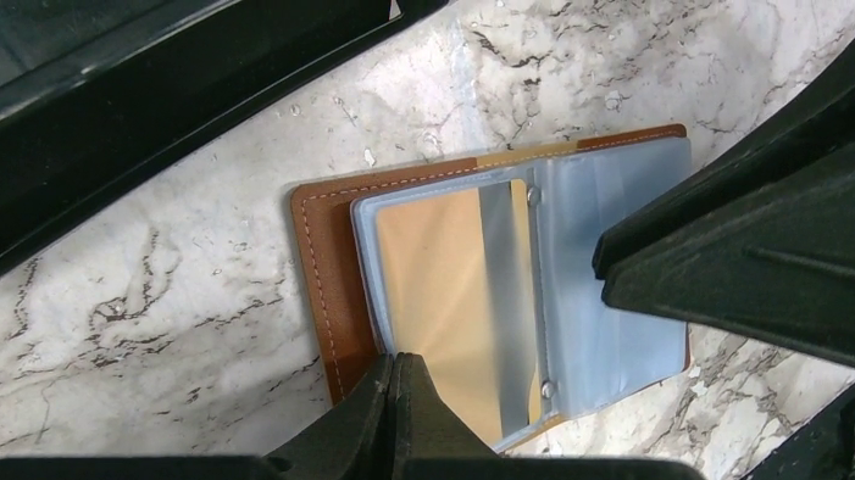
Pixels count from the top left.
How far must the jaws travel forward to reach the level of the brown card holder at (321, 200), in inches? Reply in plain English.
It's 1.2 inches.
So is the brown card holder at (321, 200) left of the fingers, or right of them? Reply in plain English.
From what I can see, left.
